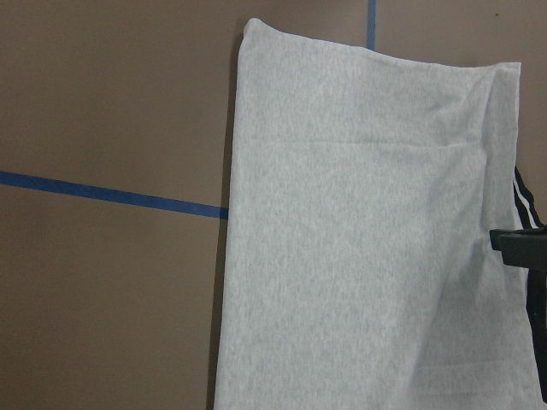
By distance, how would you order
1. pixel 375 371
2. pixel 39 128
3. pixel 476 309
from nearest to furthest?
pixel 39 128, pixel 375 371, pixel 476 309

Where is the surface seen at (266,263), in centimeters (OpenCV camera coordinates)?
(-0.7, 4.9, 34.5)

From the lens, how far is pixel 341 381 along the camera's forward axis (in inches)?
13.57

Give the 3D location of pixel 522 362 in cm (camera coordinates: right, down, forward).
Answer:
(25.4, 15.8, 40.3)

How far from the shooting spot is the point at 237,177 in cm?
35.3

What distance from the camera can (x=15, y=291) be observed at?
0.29 m

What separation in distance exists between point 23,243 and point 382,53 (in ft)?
1.28

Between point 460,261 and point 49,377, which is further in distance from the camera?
point 460,261

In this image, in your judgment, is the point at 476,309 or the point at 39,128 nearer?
the point at 39,128

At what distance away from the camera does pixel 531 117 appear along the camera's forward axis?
49.2 cm

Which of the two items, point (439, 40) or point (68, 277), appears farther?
point (439, 40)

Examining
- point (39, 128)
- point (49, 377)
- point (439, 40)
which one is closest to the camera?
point (49, 377)

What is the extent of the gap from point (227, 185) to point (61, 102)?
5.90 inches

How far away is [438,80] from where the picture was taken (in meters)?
0.45

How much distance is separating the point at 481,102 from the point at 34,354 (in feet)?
1.67

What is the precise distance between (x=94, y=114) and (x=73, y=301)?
5.93 inches

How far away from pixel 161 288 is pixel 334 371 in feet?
0.54

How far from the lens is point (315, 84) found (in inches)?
15.75

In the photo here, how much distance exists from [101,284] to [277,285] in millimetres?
141

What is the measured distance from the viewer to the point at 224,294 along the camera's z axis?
0.33m

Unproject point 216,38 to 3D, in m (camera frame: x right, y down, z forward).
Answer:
(-0.054, -0.161, 0.378)

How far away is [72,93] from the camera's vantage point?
0.33 metres

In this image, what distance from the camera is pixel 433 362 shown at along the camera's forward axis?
1.232 feet
